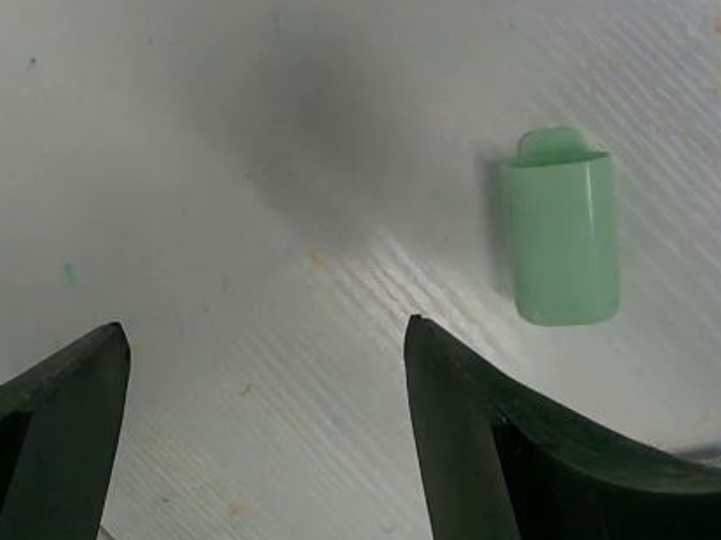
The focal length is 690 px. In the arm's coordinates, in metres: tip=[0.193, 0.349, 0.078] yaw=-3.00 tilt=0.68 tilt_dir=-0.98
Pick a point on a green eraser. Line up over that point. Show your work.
Green eraser: at (559, 196)
Spot straight below the gripper: (332, 269)
Error right in the picture ≈ 0.058 m
Error up in the picture ≈ 0.024 m
Picture right, in the arm's axes = (cos(yaw), sin(yaw)) = (cos(-3.00), sin(-3.00)) = (-0.990, -0.141)
Picture up, in the arm's axes = (-sin(yaw), cos(yaw)) = (0.141, -0.990)
Move = error right × picture right + error up × picture up = 0.058 × (-0.990, -0.141) + 0.024 × (0.141, -0.990) = (-0.054, -0.032) m
New position = tip + move = (0.193, 0.349) + (-0.054, -0.032) = (0.139, 0.317) m
Length of the move = √((-0.054)² + (-0.032)²) = 0.063 m
Lined up already (within 0.02 m)? 0.063 ≥ 0.02, so no
